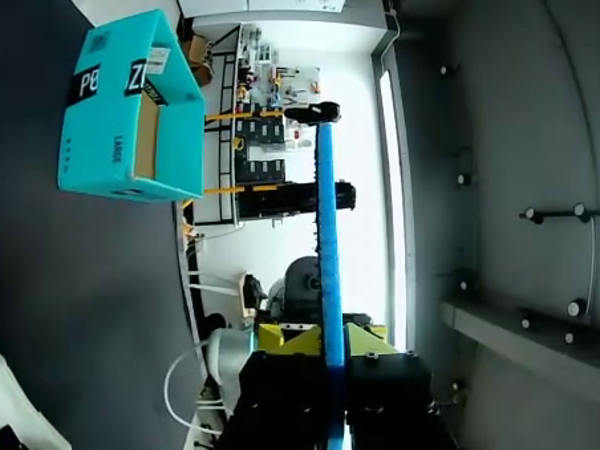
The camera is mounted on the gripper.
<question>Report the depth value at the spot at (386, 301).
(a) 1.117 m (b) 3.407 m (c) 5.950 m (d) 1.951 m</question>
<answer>b</answer>
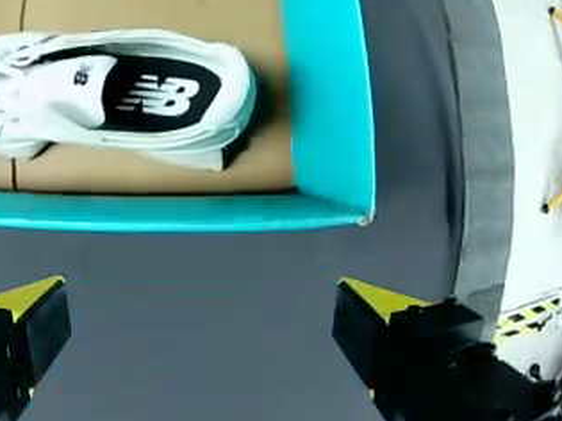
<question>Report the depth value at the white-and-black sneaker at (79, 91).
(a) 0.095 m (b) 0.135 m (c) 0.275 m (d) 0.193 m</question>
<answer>d</answer>
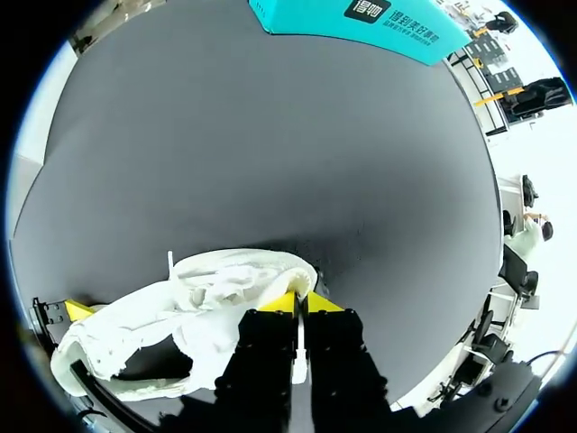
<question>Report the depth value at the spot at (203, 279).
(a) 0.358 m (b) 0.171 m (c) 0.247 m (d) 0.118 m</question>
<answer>d</answer>
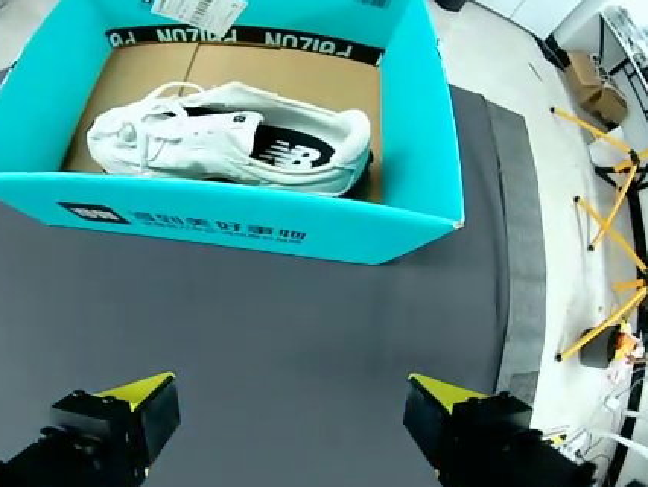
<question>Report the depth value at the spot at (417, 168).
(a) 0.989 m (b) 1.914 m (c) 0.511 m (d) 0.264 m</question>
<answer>d</answer>
